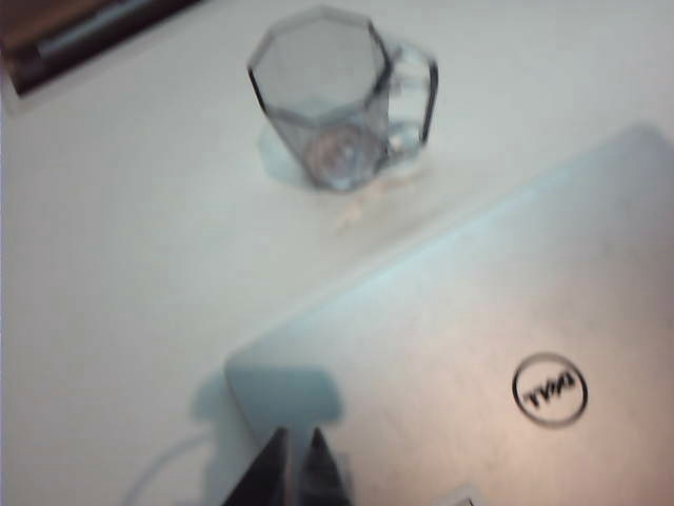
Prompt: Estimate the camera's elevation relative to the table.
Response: approximately 31.6 centimeters

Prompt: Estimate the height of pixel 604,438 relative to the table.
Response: approximately 2.1 centimeters

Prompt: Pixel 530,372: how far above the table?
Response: approximately 2.1 centimeters

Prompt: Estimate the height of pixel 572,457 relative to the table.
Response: approximately 2.1 centimeters

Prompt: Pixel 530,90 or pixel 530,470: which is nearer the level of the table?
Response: pixel 530,90

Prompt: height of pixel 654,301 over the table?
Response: approximately 2.1 centimeters

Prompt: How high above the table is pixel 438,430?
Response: approximately 2.1 centimeters

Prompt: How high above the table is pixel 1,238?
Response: approximately 0.0 centimeters

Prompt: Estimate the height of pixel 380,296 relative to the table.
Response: approximately 2.2 centimeters

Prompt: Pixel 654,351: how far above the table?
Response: approximately 2.1 centimeters

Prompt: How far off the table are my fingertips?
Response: approximately 21.6 centimeters

